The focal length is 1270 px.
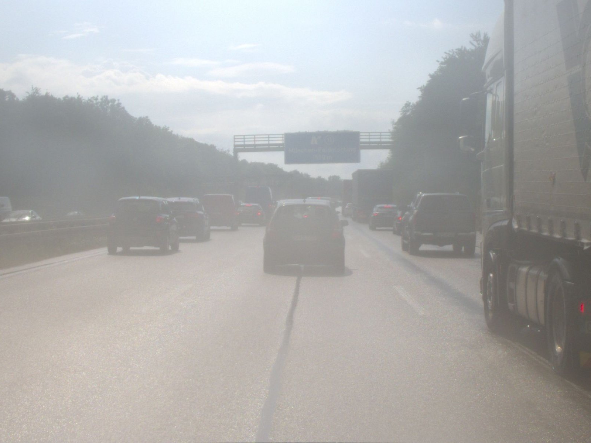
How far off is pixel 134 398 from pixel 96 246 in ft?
97.4

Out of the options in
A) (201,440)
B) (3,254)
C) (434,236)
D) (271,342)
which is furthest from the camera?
(434,236)

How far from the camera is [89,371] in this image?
11.4m

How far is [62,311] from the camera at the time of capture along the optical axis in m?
17.3

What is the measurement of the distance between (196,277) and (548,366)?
15.9 meters

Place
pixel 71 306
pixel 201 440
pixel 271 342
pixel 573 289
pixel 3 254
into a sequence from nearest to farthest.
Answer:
pixel 201 440, pixel 573 289, pixel 271 342, pixel 71 306, pixel 3 254

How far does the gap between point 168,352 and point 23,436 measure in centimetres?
450

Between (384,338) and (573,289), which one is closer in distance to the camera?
(573,289)

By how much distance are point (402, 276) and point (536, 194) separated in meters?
13.8

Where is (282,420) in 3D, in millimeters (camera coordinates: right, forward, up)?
(-88, 8819, -1376)

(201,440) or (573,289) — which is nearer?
(201,440)

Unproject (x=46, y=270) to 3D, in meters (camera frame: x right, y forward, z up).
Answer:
(-5.42, 27.51, -1.05)

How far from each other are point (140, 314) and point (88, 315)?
2.27ft

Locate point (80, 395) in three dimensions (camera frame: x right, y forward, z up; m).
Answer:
(-1.69, 9.93, -1.36)

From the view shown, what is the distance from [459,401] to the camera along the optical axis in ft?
31.9

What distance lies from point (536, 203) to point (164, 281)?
1273 centimetres

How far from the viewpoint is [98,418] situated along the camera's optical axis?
894 cm

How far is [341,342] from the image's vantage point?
13681mm

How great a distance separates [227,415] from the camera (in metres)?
8.92

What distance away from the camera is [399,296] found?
20.4m

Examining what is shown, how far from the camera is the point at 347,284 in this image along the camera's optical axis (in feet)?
77.3

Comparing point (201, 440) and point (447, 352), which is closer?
point (201, 440)

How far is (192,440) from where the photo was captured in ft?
26.8
